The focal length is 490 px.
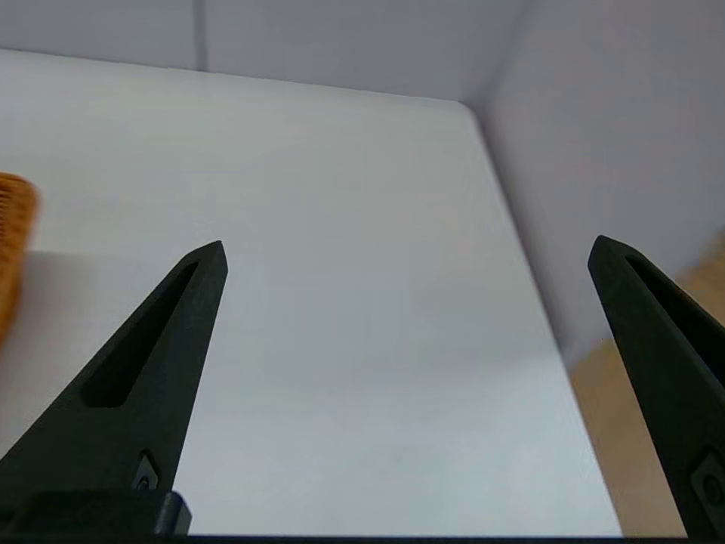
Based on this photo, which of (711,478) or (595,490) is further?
(595,490)

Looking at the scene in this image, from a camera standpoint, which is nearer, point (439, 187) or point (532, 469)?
point (532, 469)

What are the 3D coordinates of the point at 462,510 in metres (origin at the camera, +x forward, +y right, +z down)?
(0.360, 0.074, 0.177)

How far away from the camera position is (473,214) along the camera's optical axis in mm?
571

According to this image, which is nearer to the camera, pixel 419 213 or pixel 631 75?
pixel 631 75

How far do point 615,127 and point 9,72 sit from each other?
659 mm

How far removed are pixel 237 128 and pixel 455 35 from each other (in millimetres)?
299

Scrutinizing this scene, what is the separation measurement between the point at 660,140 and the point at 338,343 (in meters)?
0.311

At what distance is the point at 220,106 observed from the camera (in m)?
0.604

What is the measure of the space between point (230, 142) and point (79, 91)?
0.189m

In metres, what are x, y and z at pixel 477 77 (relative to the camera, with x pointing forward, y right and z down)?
(0.668, 0.158, -0.266)

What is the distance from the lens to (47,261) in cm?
42.0

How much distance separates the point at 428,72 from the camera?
654 millimetres

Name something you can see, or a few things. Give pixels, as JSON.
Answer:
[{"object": "floor", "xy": [615, 413]}]

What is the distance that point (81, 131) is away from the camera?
1.732 ft

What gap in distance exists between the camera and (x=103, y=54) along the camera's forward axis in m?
0.603

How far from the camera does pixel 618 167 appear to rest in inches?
16.85

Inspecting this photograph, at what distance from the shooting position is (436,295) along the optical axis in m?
0.483
